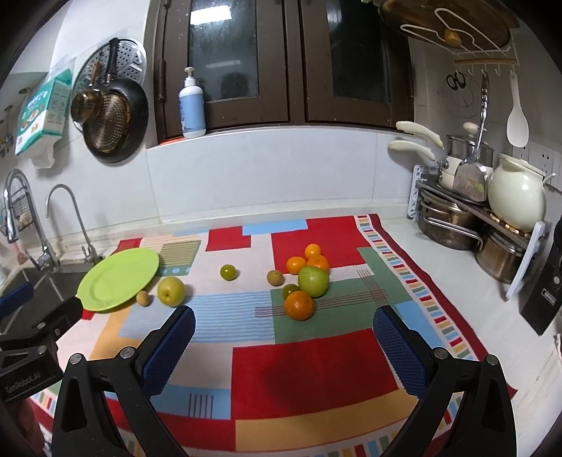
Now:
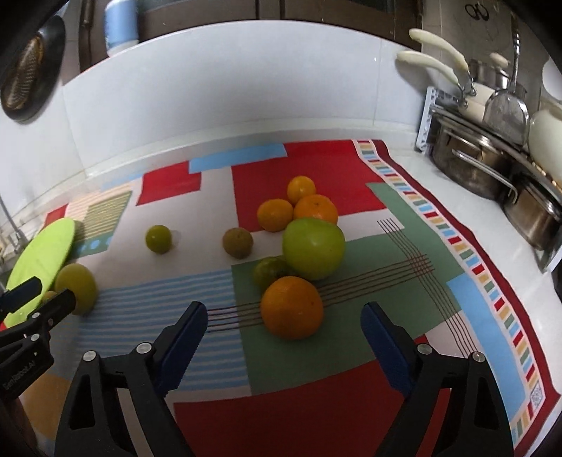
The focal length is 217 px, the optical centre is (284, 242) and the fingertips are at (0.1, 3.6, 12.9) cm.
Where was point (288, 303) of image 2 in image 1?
[296, 301]
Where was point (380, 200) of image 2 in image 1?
[363, 258]
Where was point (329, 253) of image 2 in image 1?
[319, 284]
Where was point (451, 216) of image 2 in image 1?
[416, 266]
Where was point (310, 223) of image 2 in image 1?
[311, 269]
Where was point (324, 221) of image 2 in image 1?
[320, 268]
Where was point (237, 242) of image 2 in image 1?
[274, 278]
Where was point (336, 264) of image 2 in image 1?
[323, 290]
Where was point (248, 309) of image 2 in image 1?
[278, 308]
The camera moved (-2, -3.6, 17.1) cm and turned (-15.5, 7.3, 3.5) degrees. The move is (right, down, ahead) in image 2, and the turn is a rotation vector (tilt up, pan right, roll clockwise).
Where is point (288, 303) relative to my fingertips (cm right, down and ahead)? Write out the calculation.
In image 1: (296, 301)
Lens distortion: small
With the camera's turn undone = (296, 301) rotated by (15.5, -7.3, -3.5) degrees = (270, 241)
Disparity in y = 241 − 303 = -62 px
Pixels from centre = 241 − 242 = -1 px
Depth = (focal length × move down − pixels from centre × move ahead) / disparity = (217 × (-3.6) − (-1) × 17.1) / (-62) = (-781.2 − (-17.1)) / (-62) = -764.1 / (-62) = 12.3 cm
Right of the camera = (x − centre x) × depth / focal length = (288 − 284) × 12.3 / 217 = 0.2 cm
Down from the camera = (y − centre y) × depth / focal length = (303 − 242) × 12.3 / 217 = 3.5 cm
Offset = (right, down, depth) − fingertips = (0.2, 3.5, 12.3) − (0.1, 3.6, 12.9) = (0.1, -0.1, -0.6) cm
Is that point where the fingertips would close? yes
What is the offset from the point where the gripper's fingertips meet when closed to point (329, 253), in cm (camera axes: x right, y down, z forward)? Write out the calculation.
In image 1: (319, 284)
Lens distortion: small
With the camera's turn undone = (319, 284) rotated by (15.5, -7.3, -3.5) degrees = (291, 223)
Disparity in x = 291 − 329 = -38 px
Pixels from centre = 291 − 284 = 7 px
Depth = (focal length × move right − pixels from centre × move ahead) / disparity = (217 × (-2) − 7 × 17.1) / (-38) = (-434 − 119.7) / (-38) = -553.7 / (-38) = 14.6 cm
Right of the camera = (x − centre x) × depth / focal length = (329 − 284) × 14.6 / 217 = 3.0 cm
Down from the camera = (y − centre y) × depth / focal length = (253 − 242) × 14.6 / 217 = 0.7 cm
Offset = (right, down, depth) − fingertips = (3.0, 0.7, 14.6) − (0.1, 3.6, 12.9) = (2.9, -2.9, 1.7) cm
Is that point where the fingertips would close? no
